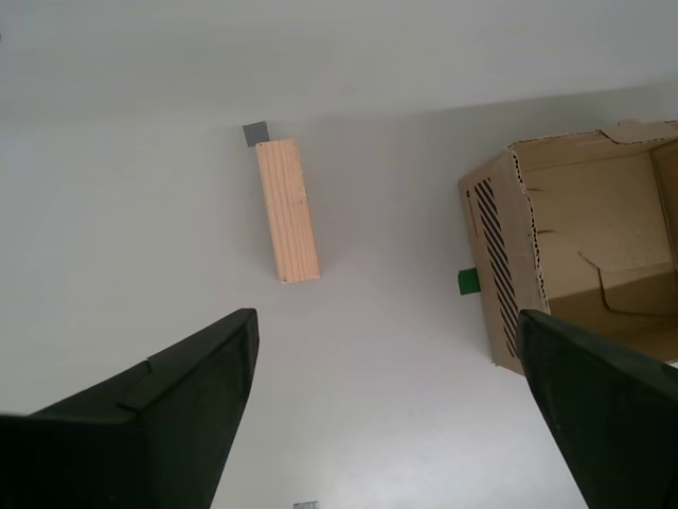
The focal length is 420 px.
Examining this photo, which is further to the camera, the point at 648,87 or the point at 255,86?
the point at 648,87

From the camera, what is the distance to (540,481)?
415 millimetres

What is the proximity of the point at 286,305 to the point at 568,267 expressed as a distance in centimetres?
29.5

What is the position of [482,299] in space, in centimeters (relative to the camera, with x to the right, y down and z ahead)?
(13.8, 4.2, 42.8)

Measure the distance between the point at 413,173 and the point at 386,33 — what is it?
0.152 meters

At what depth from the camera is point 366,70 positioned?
1.420ft

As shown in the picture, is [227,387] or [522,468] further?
[522,468]

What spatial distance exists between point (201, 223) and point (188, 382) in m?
0.358

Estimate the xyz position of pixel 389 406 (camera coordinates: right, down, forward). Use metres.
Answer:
(0.040, 0.144, 0.407)

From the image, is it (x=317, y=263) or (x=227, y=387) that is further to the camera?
(x=317, y=263)

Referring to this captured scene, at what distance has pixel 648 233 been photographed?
1.481 feet

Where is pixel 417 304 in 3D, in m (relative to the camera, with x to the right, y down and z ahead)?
(0.070, 0.046, 0.420)

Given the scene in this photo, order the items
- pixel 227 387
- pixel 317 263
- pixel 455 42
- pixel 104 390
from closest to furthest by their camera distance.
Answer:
pixel 104 390, pixel 227 387, pixel 317 263, pixel 455 42

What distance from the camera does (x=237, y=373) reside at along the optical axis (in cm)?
9.1

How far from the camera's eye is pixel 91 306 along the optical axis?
1.274ft

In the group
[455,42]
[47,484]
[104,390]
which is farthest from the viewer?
[455,42]

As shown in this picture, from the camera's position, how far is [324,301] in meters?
0.410

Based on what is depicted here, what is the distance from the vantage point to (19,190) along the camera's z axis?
0.389m

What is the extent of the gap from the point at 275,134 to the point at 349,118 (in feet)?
0.249

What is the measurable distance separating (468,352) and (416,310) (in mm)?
68

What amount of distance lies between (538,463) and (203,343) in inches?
17.40

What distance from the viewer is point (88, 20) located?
0.406 metres

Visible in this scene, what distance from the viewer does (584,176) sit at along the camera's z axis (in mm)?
449
